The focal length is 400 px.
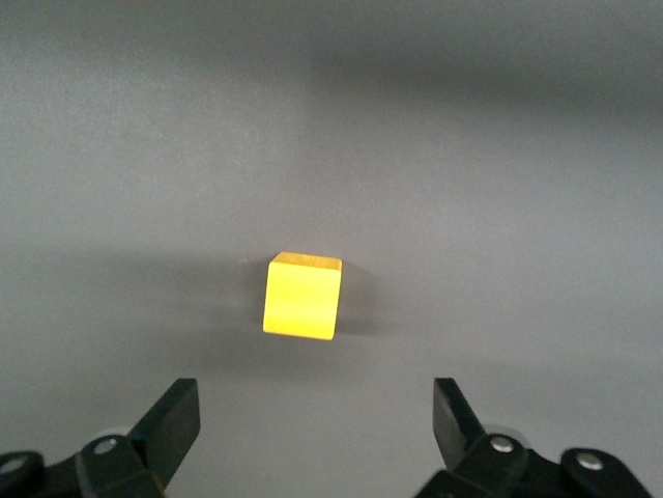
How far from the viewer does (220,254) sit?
1.038 feet

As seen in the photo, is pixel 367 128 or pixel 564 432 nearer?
pixel 367 128

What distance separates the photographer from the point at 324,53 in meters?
0.297

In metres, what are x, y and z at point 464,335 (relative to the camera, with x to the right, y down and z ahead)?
(0.105, 0.069, 0.324)

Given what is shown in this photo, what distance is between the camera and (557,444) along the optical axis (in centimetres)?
33.6

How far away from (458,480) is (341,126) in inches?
10.33

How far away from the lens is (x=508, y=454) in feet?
0.327

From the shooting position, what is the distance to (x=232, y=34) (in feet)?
0.970

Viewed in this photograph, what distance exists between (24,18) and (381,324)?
1.164ft

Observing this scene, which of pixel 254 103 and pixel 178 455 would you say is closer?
pixel 178 455

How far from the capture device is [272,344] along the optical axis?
32.6 centimetres

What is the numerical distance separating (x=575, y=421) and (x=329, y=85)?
33.9 cm

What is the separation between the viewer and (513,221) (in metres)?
0.312

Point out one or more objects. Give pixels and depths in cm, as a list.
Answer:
- block (303,297): 26.8 cm

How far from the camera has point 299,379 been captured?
1.080 feet

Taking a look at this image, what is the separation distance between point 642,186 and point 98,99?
1.390 ft

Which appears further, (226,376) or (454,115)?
(226,376)

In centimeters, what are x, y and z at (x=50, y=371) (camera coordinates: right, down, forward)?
(-23.6, 10.1, 33.0)
